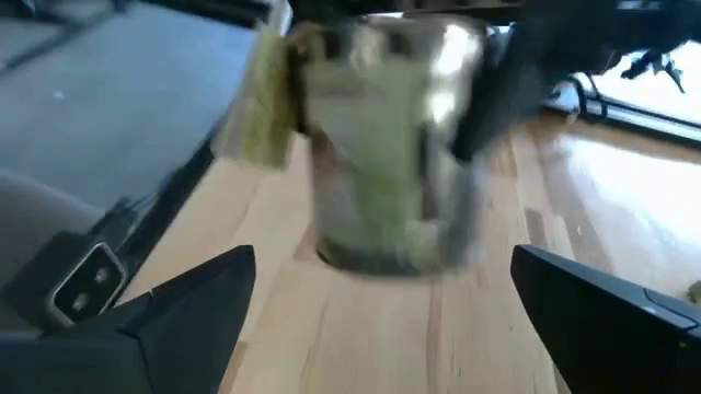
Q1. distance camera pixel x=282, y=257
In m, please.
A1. The estimated depth of pixel x=282, y=257 from the camera is 0.284 meters.

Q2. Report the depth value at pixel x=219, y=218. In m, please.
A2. Pixel x=219, y=218 appears at a camera distance of 0.298 meters.

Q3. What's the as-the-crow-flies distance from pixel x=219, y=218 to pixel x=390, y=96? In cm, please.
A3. Pixel x=219, y=218 and pixel x=390, y=96 sit about 22.6 centimeters from each other.

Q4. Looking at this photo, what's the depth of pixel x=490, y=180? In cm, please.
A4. Pixel x=490, y=180 has a depth from the camera of 39.5 centimeters.

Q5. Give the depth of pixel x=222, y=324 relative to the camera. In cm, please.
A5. The camera is separated from pixel x=222, y=324 by 8.5 centimeters.

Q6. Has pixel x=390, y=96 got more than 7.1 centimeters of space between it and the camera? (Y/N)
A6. Y

